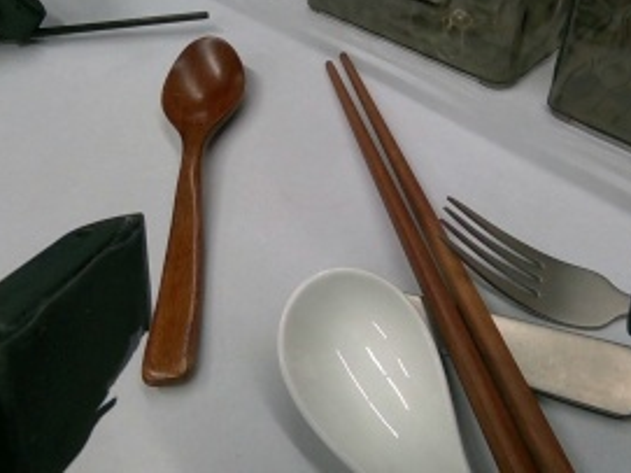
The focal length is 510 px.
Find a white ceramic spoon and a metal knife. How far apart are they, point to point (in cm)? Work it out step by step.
White ceramic spoon: at (359, 357), depth ≈ 13.9 cm
Metal knife: at (592, 373), depth ≈ 14.0 cm
Gap in the image plane ≈ 6.5 cm
Depth gap = 14.0 − 13.9 = 0.1 cm
Straight-line distance = √(gap in the image plane² + depth gap²) = √(6.5² + 0.1²) = 6.5 cm
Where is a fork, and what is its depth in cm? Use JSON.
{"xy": [557, 290], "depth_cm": 16.2}
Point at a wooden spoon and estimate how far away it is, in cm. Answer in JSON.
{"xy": [206, 80], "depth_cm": 24.1}
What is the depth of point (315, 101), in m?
0.249
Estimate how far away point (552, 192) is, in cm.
19.2
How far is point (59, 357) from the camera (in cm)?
6.5
